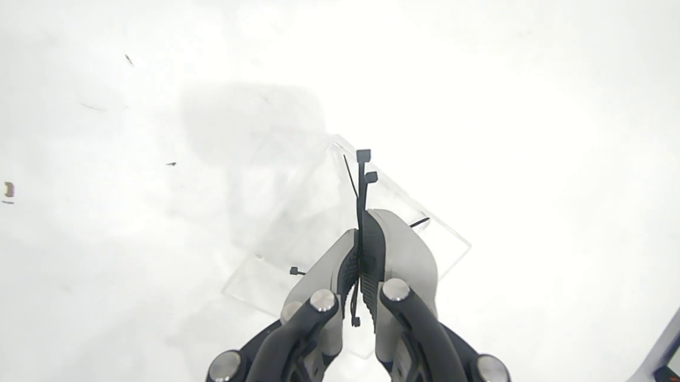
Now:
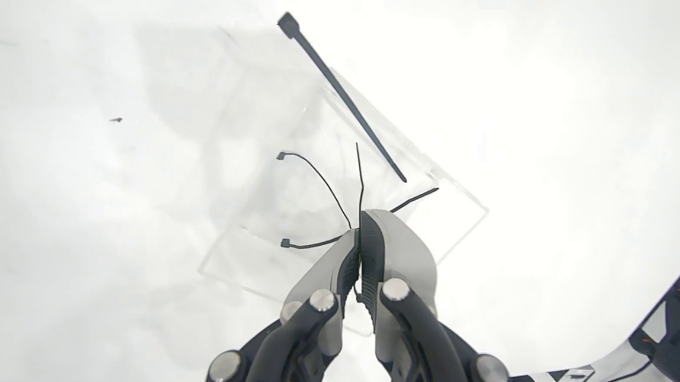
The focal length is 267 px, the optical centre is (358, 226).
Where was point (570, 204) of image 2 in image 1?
[561, 234]
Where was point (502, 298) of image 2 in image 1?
[504, 324]
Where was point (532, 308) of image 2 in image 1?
[535, 335]
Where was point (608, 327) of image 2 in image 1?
[616, 357]
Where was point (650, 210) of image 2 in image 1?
[640, 239]
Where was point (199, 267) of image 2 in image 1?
[222, 289]
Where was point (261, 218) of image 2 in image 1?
[279, 245]
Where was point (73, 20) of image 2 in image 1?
[146, 92]
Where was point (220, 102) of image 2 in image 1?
[252, 150]
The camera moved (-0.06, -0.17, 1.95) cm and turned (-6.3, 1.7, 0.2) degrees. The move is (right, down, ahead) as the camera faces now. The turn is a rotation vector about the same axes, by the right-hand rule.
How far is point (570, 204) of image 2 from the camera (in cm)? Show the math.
Same point in image 1: (561, 234)
Lens distortion: small
Corrected for the turn = (561, 234) rotated by (6.3, -1.7, -0.2) degrees = (549, 204)
Parallax in x = 549 - 570 = -21 px
Pixels from centre = 549 - 358 = 191 px
Depth = (focal length × move right - pixels from centre × move ahead) / parallax = (267 × (-0.06) - 191 × 1.95) / (-21) = (-16.02 - 372.45) / (-21) = -388.47 / (-21) = 18.5 cm
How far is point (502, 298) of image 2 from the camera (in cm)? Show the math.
Same point in image 1: (504, 324)
Lens distortion: small
Corrected for the turn = (504, 324) rotated by (6.3, -1.7, -0.2) degrees = (490, 290)
Parallax in x = 490 - 502 = -12 px
Pixels from centre = 490 - 358 = 132 px
Depth = (focal length × move right - pixels from centre × move ahead) / parallax = (267 × (-0.06) - 132 × 1.95) / (-12) = (-16.02 - 257.4) / (-12) = -273.42 / (-12) = 22.8 cm
